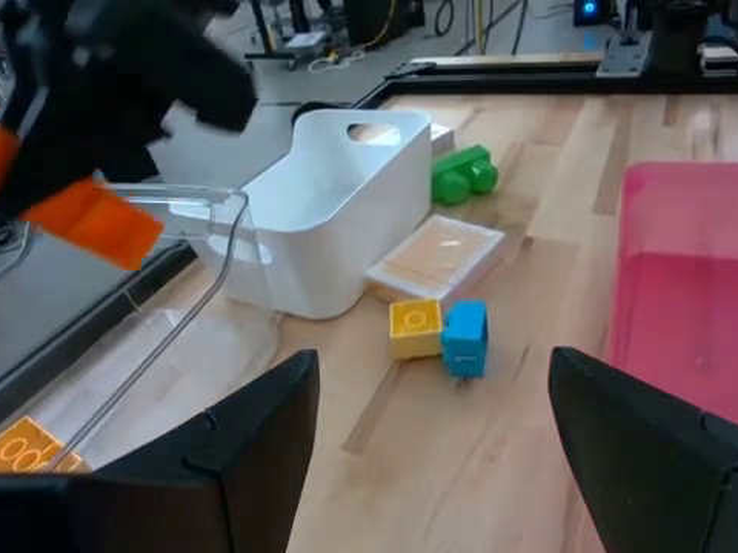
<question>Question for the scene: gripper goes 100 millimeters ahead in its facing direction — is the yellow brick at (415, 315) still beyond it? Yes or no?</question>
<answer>Yes.</answer>
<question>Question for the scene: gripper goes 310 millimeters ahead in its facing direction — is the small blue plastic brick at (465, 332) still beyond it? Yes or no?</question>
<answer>No.</answer>
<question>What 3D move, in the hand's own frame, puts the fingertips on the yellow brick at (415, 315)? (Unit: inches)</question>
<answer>0.2 inches to the right, 2.8 inches down and 7.5 inches forward.</answer>
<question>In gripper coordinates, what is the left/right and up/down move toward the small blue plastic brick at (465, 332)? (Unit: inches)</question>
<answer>1.2 inches to the right and 2.7 inches down.</answer>
